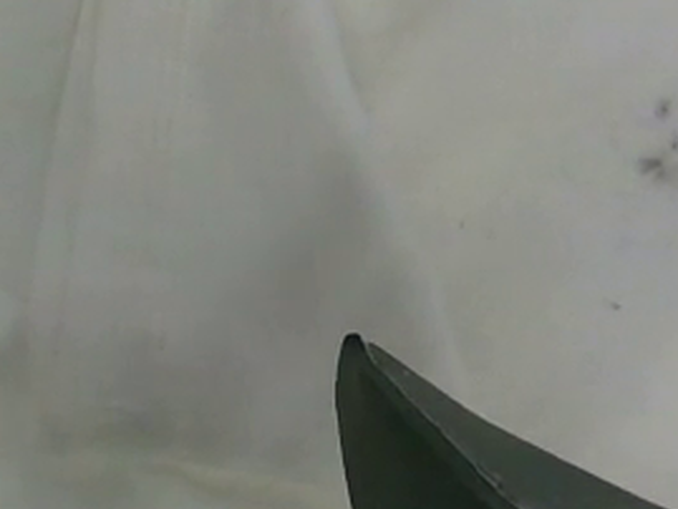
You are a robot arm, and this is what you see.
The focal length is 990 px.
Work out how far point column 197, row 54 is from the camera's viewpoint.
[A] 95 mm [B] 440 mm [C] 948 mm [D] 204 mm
D
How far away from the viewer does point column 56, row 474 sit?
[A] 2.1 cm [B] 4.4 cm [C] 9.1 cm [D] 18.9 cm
D
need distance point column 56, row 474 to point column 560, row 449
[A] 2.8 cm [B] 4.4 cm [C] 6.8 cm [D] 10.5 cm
D
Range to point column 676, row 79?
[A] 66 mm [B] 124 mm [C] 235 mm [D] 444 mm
C
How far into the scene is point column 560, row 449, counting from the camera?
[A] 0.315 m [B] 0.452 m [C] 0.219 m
C
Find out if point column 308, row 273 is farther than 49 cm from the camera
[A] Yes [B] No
B
